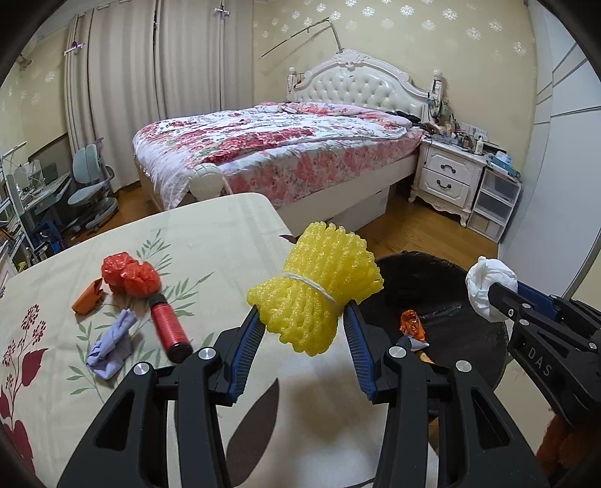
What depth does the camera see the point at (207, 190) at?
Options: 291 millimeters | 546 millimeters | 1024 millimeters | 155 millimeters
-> 546 millimeters
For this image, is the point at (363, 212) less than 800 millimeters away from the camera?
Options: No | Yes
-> No
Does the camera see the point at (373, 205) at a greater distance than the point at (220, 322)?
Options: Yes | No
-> Yes
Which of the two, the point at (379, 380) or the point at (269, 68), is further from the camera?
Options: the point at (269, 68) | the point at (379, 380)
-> the point at (269, 68)
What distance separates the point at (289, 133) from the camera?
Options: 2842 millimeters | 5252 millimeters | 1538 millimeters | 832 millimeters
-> 832 millimeters
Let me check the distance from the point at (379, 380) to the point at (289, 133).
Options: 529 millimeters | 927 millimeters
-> 927 millimeters
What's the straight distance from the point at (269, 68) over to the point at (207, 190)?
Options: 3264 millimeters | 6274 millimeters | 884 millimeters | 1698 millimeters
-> 3264 millimeters
